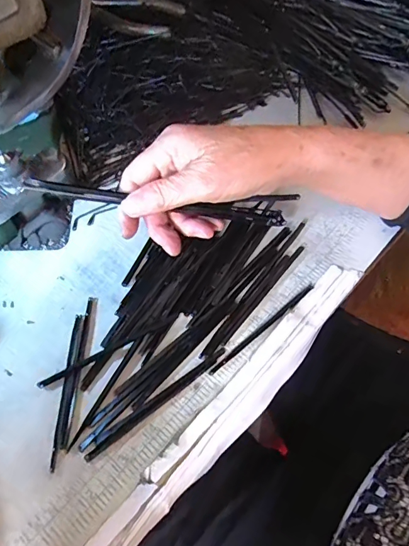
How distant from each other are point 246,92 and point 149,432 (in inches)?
12.18

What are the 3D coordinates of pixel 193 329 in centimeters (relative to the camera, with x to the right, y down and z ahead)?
(-0.8, 3.8, 29.8)

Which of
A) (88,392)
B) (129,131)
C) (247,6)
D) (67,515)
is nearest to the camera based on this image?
(67,515)

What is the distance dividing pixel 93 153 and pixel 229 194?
153mm

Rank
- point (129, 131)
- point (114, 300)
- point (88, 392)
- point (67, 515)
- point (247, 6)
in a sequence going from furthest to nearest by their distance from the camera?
1. point (247, 6)
2. point (129, 131)
3. point (114, 300)
4. point (88, 392)
5. point (67, 515)

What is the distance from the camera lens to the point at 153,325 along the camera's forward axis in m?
0.296

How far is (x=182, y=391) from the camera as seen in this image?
0.281 metres

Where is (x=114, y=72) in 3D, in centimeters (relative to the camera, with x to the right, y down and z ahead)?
(-7.9, -17.5, 37.8)

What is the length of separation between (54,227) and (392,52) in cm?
34.3

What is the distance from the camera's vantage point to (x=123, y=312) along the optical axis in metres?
0.302

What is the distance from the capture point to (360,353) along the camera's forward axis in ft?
1.630

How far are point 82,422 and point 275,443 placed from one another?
0.292 meters

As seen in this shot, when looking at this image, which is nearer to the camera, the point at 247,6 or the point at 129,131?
the point at 129,131

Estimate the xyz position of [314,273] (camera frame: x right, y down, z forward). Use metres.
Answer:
(0.082, 0.000, 0.325)

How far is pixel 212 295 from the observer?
0.307m

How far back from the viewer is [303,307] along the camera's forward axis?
1.019 ft

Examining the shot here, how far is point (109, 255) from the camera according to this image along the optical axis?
12.81 inches

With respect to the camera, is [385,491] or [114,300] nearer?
[385,491]

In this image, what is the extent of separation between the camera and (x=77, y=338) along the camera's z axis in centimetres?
29.3

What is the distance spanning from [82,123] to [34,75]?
103 mm

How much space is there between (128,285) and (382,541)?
0.217 metres

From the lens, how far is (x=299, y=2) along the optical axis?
1.386 feet

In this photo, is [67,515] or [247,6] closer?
[67,515]
